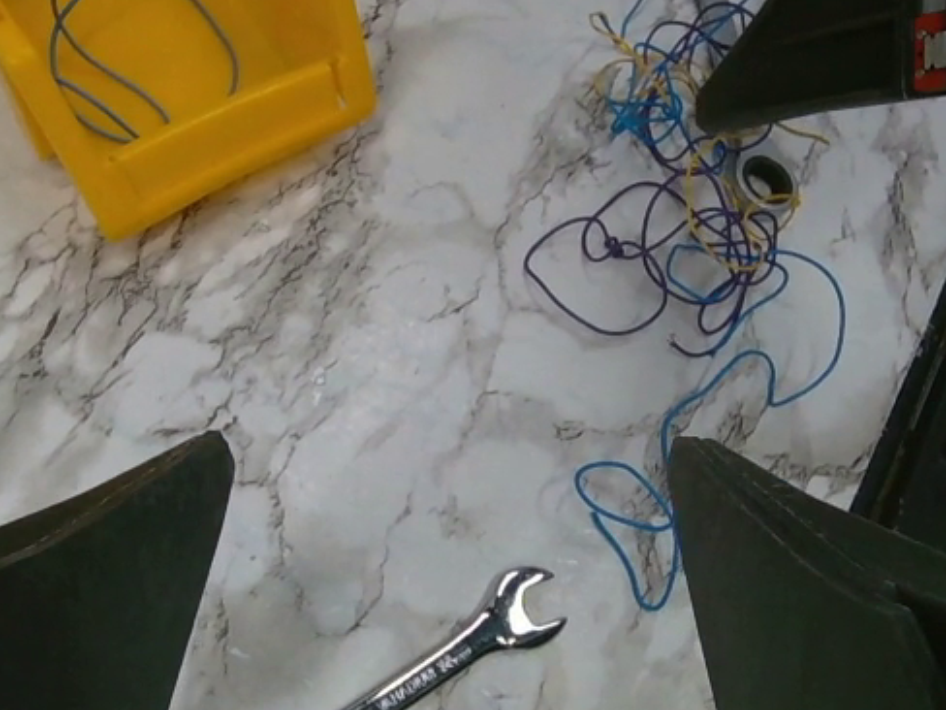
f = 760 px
1. Teleop check — nudging the hand 550 mm forward, would it still be short of the yellow bin near <220, 59>? Return a boolean.
False
2. Along the direction of approach, how far does the wrench near <501, 625> lie ahead of the tips in mm? A rough figure will do. Number only.
23
3. Say whether the yellow bin near <220, 59> is left of the gripper. Return a boolean.
True
4. Lateral shift needed to align the end effector with the wrench near <501, 625> in mm? A rough figure will do.
right 12
